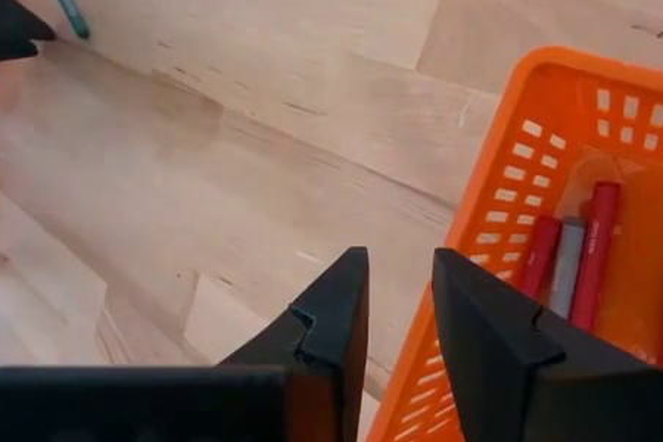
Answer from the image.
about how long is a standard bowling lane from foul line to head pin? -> about 60 feet
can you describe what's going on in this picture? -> a black gripper is hovering over a light wooden surface, with an orange plastic basket on the right. inside the basket are a couple of red sticks and a grey one that look like crayons or markers. there's also a bit of a dark green stick near the top left corner.
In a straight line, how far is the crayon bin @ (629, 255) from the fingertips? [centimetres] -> ~9.3 cm
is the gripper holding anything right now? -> no, its jaws are open and there's nothing between them.
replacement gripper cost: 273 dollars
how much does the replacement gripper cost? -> the replacement gripper costs 273 dollars.
